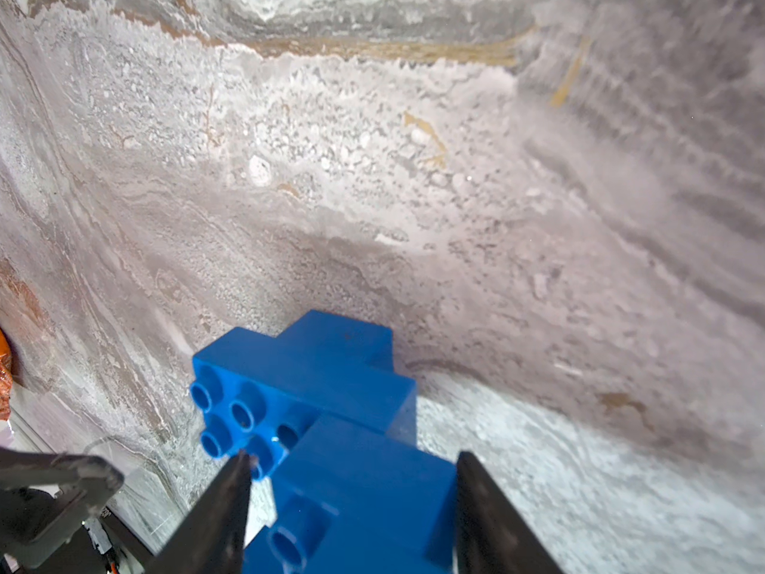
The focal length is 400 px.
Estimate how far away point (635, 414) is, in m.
0.092
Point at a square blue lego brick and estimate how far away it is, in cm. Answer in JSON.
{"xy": [354, 472], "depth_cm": 8.0}
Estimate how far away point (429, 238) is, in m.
0.110
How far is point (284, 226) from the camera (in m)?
0.141
